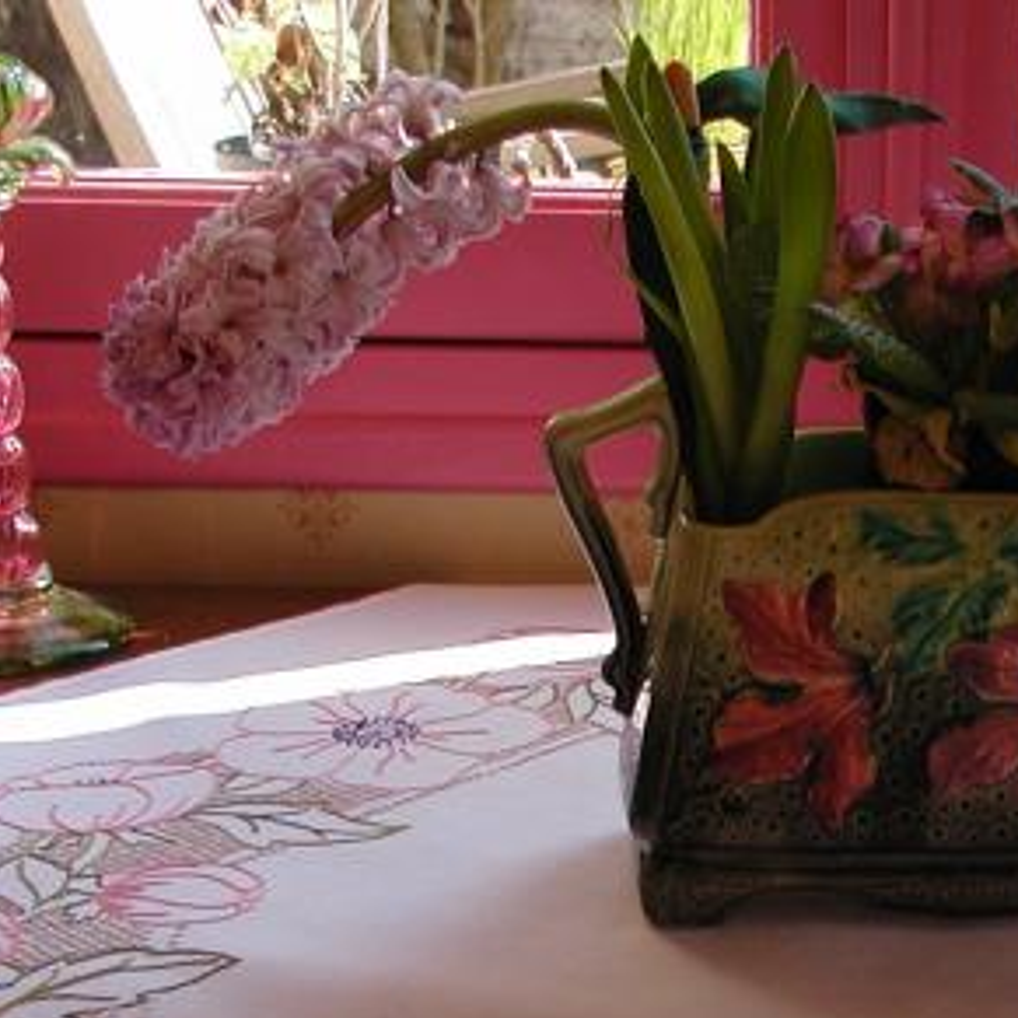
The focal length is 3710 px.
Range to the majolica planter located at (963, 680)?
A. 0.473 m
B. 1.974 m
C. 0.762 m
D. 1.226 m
D.
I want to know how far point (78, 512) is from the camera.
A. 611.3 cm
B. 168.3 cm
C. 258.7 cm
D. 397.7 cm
B.
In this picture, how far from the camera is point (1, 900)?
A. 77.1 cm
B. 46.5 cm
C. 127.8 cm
C.
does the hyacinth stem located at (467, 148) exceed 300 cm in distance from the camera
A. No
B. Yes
A.
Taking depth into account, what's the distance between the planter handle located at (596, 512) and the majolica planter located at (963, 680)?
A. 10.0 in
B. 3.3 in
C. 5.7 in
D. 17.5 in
C.
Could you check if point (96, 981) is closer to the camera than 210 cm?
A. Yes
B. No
A.
